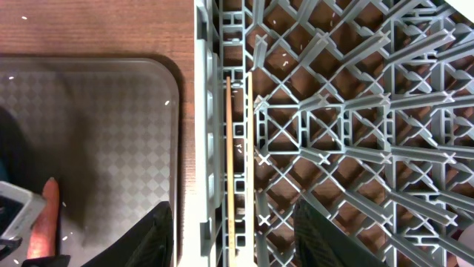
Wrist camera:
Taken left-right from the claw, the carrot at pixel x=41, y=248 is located 24.0 cm left.
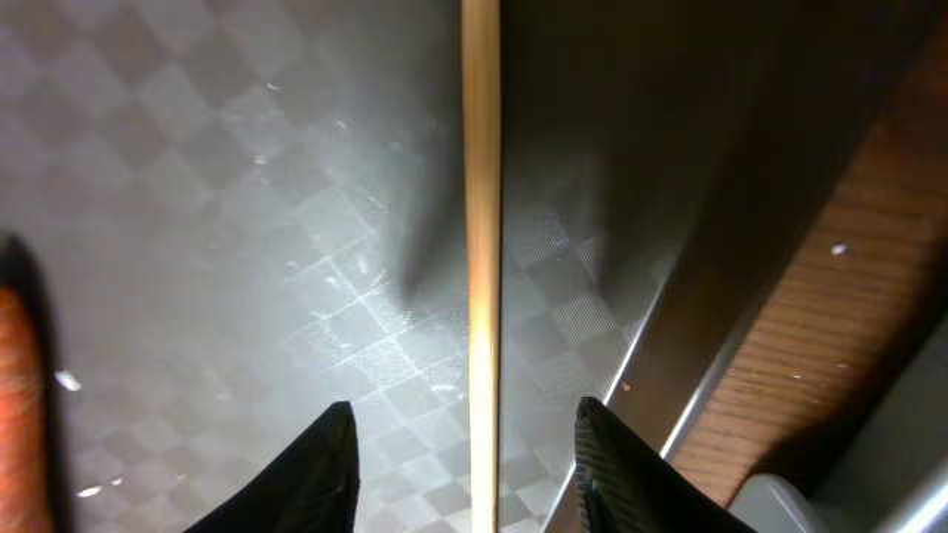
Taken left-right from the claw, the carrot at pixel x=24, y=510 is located 12.6 cm left.
